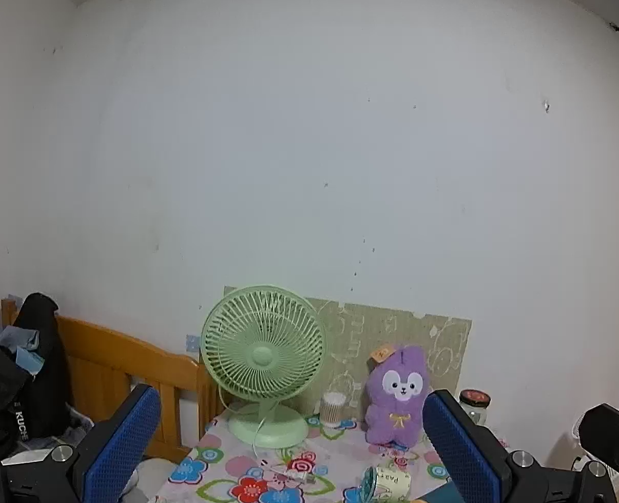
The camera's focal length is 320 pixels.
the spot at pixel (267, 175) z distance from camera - 72.1 cm
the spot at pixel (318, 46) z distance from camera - 72.3 cm
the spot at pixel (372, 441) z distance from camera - 57.9 cm
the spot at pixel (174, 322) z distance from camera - 72.9 cm
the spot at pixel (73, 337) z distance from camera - 71.9 cm
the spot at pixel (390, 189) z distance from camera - 69.7 cm
